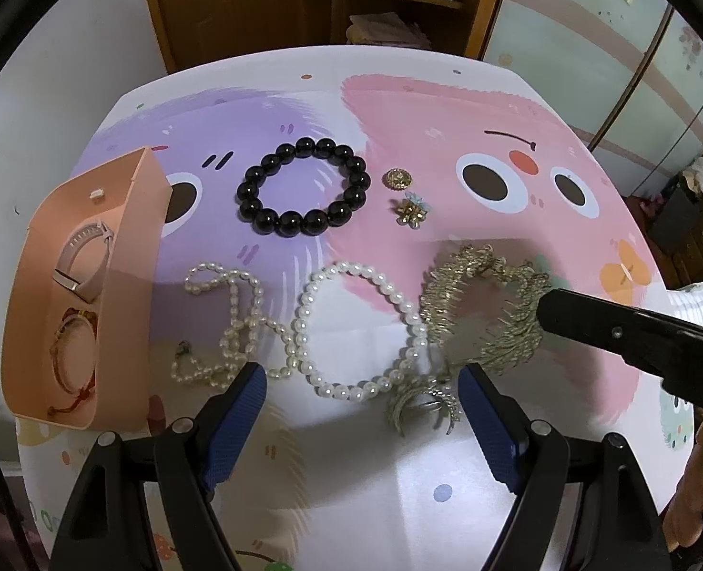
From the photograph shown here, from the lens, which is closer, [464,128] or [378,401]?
[378,401]

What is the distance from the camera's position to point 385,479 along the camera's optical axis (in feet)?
0.399

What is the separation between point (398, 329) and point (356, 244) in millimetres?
57

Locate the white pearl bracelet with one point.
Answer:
(360,330)

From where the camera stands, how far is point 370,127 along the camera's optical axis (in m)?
0.229

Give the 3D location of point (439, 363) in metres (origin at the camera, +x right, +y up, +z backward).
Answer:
(0.047, -0.042, -0.148)

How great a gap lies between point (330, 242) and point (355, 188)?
0.040 meters

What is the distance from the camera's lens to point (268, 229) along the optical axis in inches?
6.74

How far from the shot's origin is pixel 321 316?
0.512 feet

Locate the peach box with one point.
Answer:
(121, 272)

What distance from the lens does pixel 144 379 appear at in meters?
0.129

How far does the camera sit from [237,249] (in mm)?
171

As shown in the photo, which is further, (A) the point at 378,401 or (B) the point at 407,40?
(B) the point at 407,40

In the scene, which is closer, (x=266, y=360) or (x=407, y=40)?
(x=266, y=360)

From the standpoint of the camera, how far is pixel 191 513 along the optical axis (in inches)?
1.63

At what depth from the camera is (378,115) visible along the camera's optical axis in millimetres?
239

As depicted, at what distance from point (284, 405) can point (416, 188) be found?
0.165 metres

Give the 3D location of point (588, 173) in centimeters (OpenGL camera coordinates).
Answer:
(28.0, 13.6, -24.4)

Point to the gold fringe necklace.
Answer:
[489, 310]

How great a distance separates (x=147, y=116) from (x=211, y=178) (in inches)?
7.47
